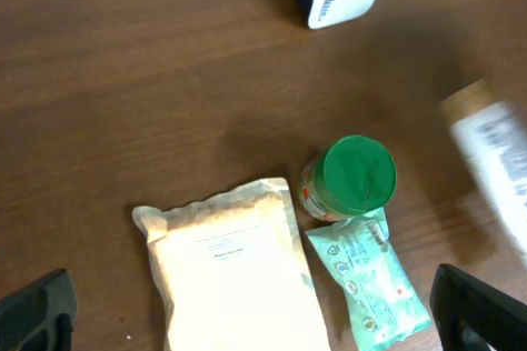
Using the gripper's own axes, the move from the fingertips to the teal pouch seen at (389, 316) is 12 centimetres right, 19 centimetres down and 16 centimetres forward.
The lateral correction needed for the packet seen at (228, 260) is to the left.
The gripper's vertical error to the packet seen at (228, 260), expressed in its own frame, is 15 centimetres down.
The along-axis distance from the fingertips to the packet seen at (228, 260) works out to 18 centimetres.
